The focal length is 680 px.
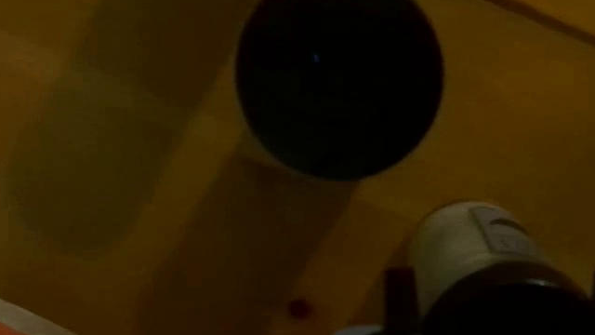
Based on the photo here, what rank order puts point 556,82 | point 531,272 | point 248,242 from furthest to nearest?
1. point 248,242
2. point 556,82
3. point 531,272

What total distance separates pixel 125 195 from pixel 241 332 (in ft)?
0.212

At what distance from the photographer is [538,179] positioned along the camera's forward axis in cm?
23.2

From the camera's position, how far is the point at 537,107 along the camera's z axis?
0.228m

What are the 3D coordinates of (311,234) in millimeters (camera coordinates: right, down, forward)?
(5, 24, 245)

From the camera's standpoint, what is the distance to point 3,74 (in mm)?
250

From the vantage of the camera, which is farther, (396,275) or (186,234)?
(186,234)

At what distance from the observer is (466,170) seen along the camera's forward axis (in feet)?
0.771

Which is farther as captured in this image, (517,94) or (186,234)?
(186,234)

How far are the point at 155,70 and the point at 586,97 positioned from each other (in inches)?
5.78

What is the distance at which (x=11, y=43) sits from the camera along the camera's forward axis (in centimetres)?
24.8

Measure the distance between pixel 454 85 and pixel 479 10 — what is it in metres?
0.025

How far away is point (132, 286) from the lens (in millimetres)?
257

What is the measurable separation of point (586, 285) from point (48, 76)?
0.664 feet

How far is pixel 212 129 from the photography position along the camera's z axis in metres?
0.244

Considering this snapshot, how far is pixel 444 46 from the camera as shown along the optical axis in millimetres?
229

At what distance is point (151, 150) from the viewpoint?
0.813 feet

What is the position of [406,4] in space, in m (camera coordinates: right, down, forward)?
(0.023, -0.033, 0.141)

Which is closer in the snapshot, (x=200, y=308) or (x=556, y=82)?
(x=556, y=82)

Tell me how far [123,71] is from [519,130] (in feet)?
0.449

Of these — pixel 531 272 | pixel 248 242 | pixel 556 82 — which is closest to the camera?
pixel 531 272

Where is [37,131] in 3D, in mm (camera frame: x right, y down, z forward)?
(-89, -12, 252)
